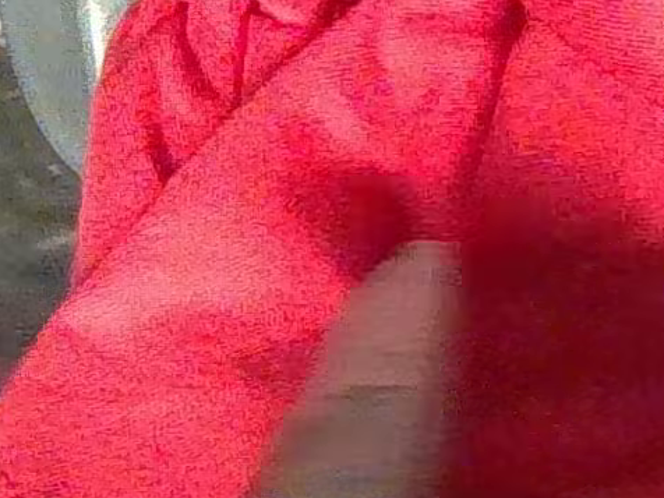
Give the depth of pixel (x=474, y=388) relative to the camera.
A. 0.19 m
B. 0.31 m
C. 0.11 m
C. 0.11 m
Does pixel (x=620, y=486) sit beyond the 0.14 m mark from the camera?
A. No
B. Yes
A. No
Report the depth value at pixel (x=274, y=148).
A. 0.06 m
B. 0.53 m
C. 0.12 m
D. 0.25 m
C. 0.12 m
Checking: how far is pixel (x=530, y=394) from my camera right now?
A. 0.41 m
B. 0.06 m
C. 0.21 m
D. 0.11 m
D. 0.11 m
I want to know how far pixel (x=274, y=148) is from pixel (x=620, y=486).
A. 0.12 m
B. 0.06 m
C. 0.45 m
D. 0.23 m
B. 0.06 m
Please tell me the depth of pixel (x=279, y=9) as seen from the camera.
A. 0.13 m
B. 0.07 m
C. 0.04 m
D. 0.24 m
A. 0.13 m
